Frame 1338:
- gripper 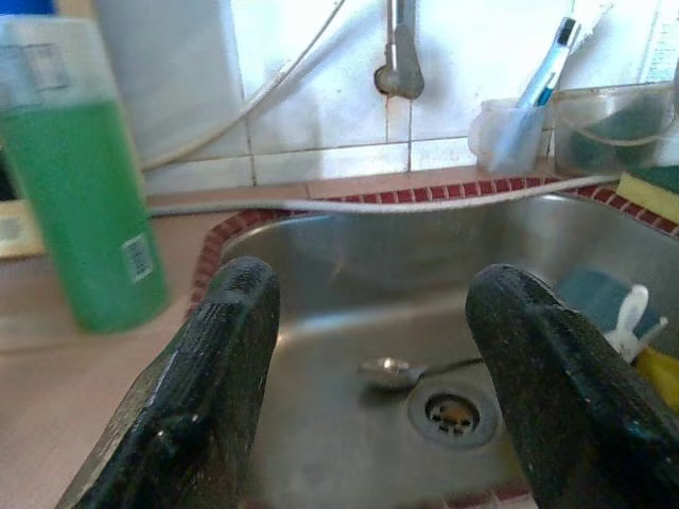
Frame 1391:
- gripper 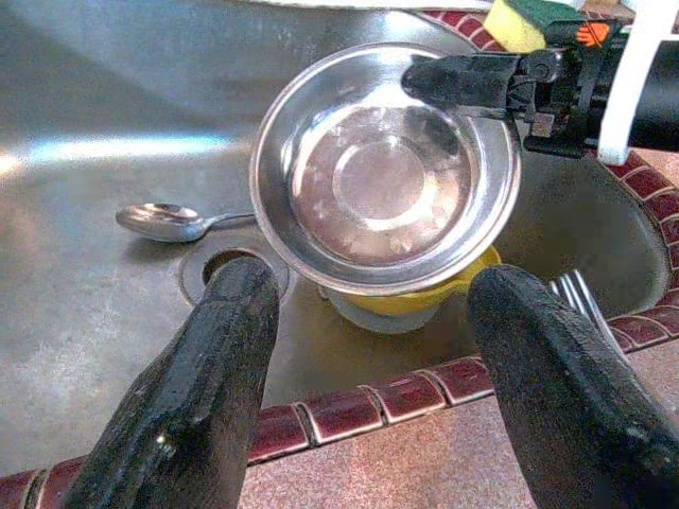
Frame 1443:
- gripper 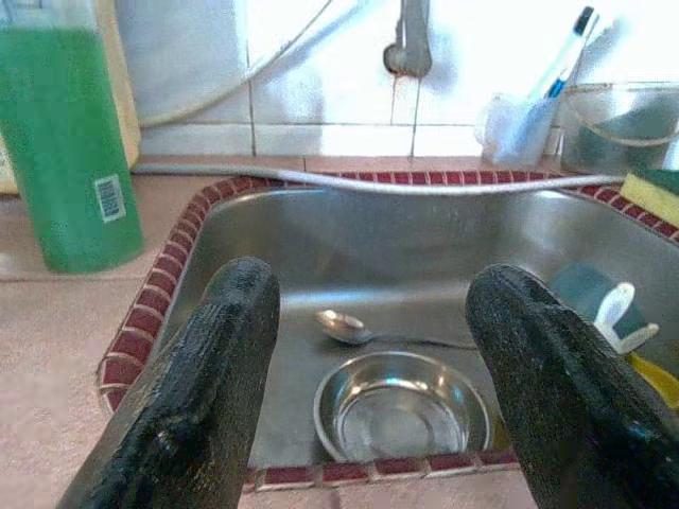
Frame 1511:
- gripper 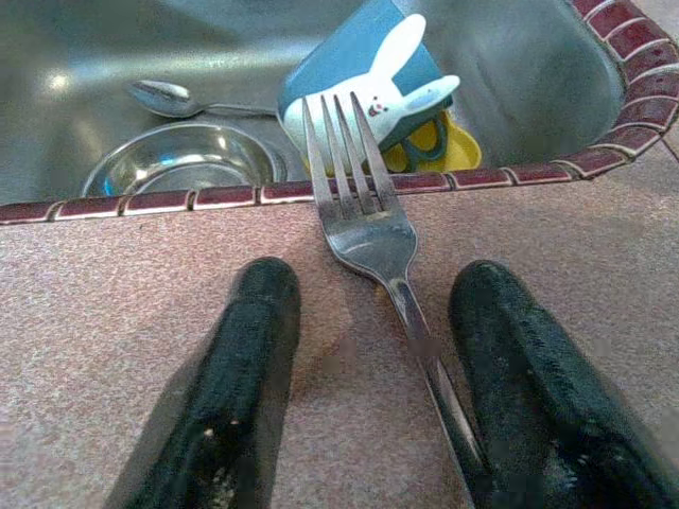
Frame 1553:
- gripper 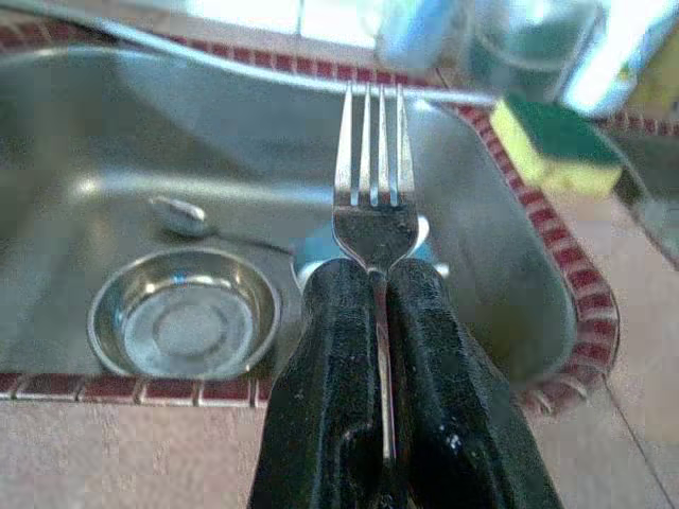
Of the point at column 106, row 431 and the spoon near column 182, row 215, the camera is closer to the point at column 106, row 431.
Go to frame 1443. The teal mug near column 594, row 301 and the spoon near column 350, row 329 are 237 millimeters apart.
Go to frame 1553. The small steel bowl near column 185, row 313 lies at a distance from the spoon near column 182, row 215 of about 113 millimeters.
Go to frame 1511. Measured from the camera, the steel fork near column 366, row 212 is 126 millimeters away.
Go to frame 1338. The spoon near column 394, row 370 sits 437 millimeters from the camera.
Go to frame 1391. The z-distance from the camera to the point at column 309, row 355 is 306 millimeters.
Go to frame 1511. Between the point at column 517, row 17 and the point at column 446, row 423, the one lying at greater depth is the point at column 517, row 17.
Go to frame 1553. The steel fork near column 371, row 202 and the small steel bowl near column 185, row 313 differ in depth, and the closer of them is the steel fork.
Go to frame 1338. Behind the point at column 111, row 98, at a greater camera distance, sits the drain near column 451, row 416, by 186 millimeters.
